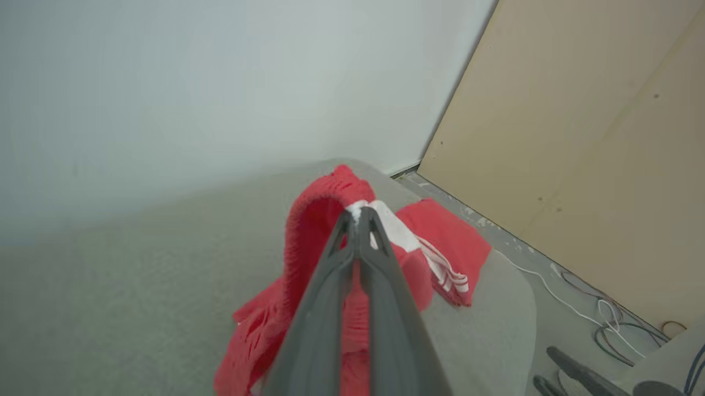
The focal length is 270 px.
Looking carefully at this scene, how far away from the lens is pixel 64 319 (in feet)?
0.71

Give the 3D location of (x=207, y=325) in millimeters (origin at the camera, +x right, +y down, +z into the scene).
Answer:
(-138, 111, 248)

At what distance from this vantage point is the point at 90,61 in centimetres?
31.6

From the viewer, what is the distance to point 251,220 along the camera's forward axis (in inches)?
14.73

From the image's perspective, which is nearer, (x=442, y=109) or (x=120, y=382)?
(x=120, y=382)

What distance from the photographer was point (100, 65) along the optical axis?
0.33 metres

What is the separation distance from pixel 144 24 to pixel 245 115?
0.677ft

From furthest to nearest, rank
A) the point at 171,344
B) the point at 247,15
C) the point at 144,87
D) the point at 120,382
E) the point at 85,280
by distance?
the point at 247,15
the point at 144,87
the point at 85,280
the point at 171,344
the point at 120,382

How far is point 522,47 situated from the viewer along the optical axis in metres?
0.95

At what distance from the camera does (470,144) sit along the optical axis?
119.2 centimetres

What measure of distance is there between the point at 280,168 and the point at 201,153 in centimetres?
20.3

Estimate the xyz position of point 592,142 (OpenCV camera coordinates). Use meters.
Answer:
(0.863, -0.237, 0.920)

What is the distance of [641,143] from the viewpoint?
837 millimetres

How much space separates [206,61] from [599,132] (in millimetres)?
1205

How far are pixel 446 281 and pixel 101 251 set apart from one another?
41.9cm

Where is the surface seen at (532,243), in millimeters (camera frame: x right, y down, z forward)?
(800, 158, 1165)

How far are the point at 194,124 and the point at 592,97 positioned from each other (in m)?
1.20

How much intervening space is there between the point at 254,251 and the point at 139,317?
12.8 cm

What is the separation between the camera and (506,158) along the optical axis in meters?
1.12

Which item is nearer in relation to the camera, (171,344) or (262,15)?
(171,344)

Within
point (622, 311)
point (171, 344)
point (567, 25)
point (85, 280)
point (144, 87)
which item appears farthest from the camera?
point (622, 311)

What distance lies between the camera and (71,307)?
0.23 meters

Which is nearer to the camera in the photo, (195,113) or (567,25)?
(195,113)
